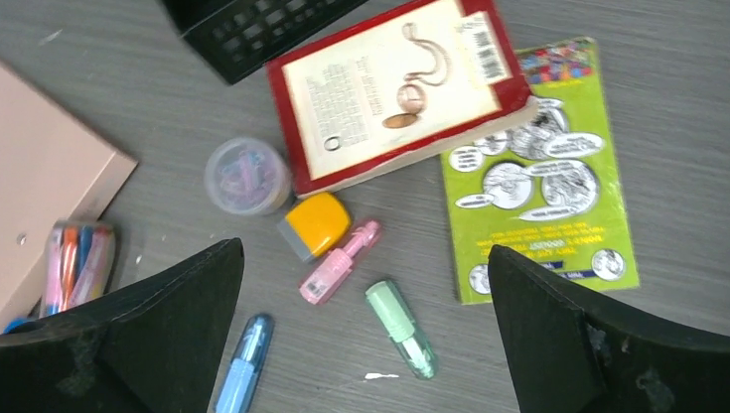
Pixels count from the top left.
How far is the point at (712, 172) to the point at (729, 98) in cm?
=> 6.5 centimetres
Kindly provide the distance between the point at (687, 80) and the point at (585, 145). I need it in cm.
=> 12.1 centimetres
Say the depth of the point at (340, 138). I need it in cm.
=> 35.1 centimetres
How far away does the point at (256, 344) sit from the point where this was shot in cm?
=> 35.3 centimetres
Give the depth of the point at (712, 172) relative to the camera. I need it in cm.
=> 34.5 centimetres
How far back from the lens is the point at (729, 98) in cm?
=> 35.1 centimetres
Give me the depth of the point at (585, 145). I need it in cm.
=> 33.0 centimetres
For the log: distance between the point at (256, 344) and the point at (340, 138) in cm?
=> 18.2 centimetres
